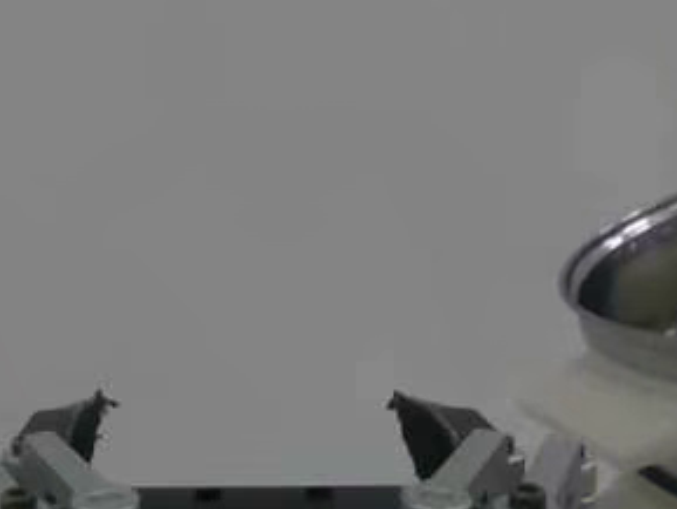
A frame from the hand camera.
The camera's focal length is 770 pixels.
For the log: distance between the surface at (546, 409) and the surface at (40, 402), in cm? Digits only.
45.2
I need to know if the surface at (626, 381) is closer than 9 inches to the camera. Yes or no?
no
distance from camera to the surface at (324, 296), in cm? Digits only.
65.4
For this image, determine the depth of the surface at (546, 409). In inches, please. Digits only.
13.3
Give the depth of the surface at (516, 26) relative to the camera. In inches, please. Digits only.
24.9
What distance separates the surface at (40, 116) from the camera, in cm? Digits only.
58.1
